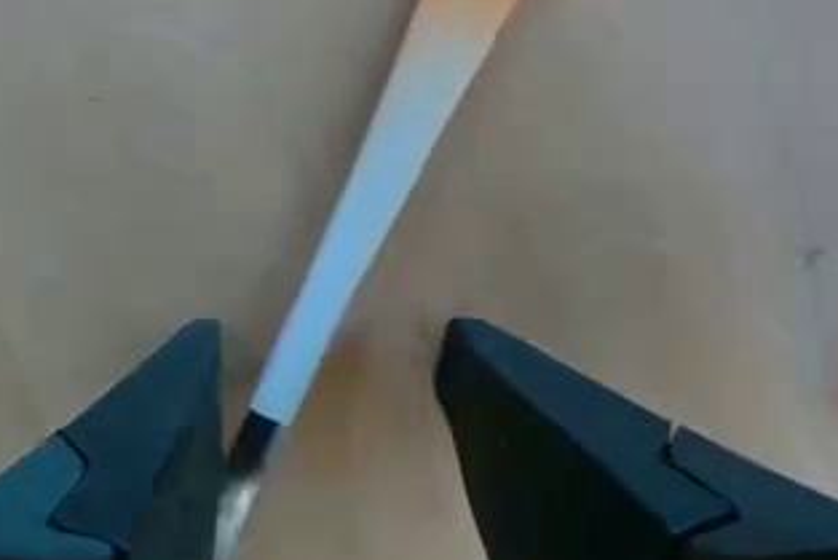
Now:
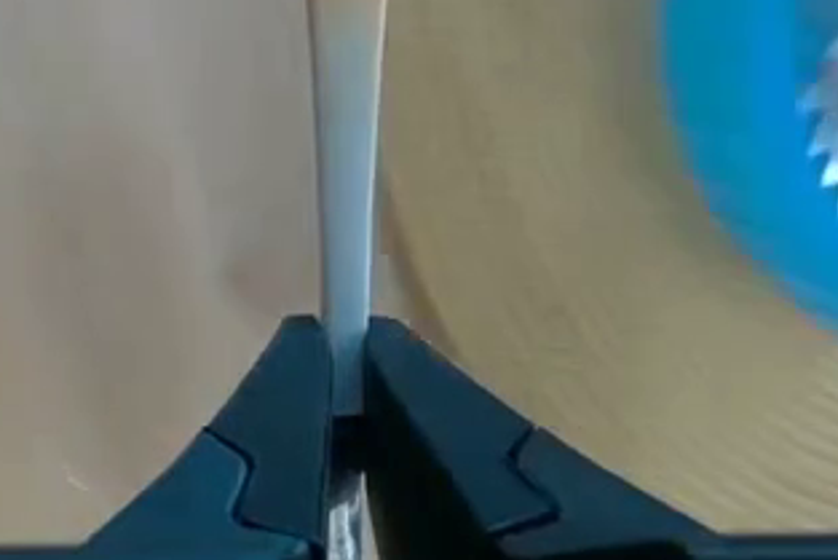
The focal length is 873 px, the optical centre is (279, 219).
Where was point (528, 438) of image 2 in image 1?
on the gripper
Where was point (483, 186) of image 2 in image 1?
out of view
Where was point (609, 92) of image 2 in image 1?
out of view
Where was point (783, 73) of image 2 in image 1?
out of view
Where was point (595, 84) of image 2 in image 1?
out of view
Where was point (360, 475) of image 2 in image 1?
on the gripper
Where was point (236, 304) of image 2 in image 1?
[795, 450]
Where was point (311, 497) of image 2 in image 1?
on the gripper
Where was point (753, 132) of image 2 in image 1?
out of view
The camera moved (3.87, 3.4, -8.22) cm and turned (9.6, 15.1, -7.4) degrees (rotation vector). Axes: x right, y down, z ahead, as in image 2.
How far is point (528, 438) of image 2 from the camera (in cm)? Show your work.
Same point in image 1: it moves with the camera, so can't triangulate
Depth ~ 7.3 cm
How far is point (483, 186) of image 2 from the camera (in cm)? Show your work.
Same point in image 1: out of view, so can't triangulate
Depth ~ 20.6 cm
